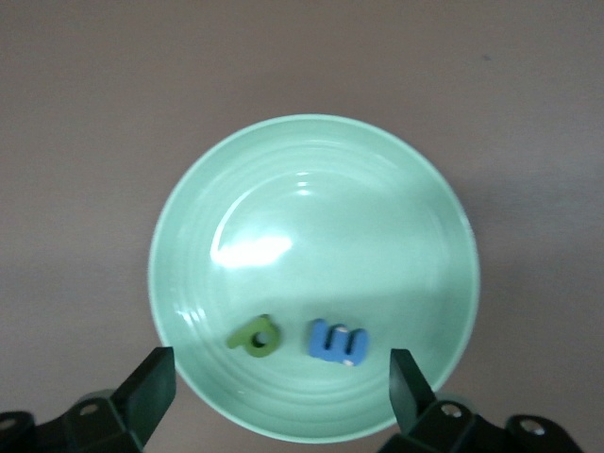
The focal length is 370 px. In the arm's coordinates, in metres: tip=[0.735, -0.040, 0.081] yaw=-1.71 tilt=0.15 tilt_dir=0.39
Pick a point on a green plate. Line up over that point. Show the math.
Green plate: pixel (311, 189)
Spot straight below the gripper: (299, 327)
Error right in the image ≈ 0.011 m
Error up in the image ≈ 0.091 m
Image right, in the arm's axes = (cos(yaw), sin(yaw)) = (cos(-1.71), sin(-1.71)) = (-0.139, -0.990)
Image up, in the arm's axes = (-sin(yaw), cos(yaw)) = (0.990, -0.139)
Move = error right × image right + error up × image up = 0.011 × (-0.139, -0.990) + 0.091 × (0.990, -0.139) = (0.089, -0.024) m
Target = tip + move = (0.735, -0.040) + (0.089, -0.024) = (0.824, -0.064) m
Distance to move = √(0.089² + (-0.024)²) = 0.092 m
Already lined up (within 0.02 m)? 0.092 ≥ 0.02, so no
